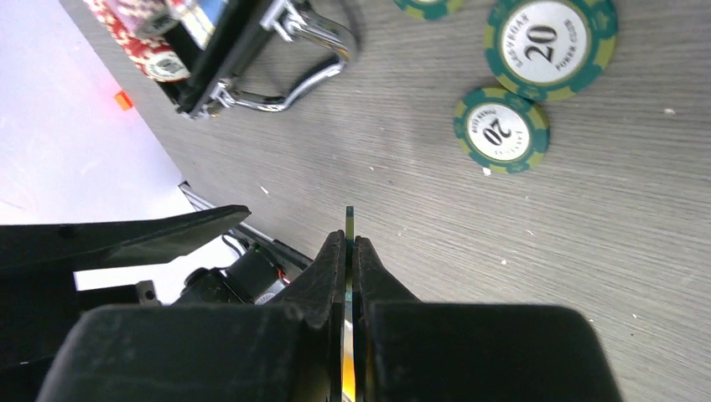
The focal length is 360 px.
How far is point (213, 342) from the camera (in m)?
0.03
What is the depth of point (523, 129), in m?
0.14
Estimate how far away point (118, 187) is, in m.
0.64
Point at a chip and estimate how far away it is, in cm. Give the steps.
Location: (549, 37)
Edges: (485, 50), (614, 50)
Span in pixels = 614 − 485 = 129 px
Actual span ≈ 3.9 cm
Distance from the camera = focal length × actual span ÷ span in pixels = 360 × 3.9 ÷ 129 = 10.9 cm
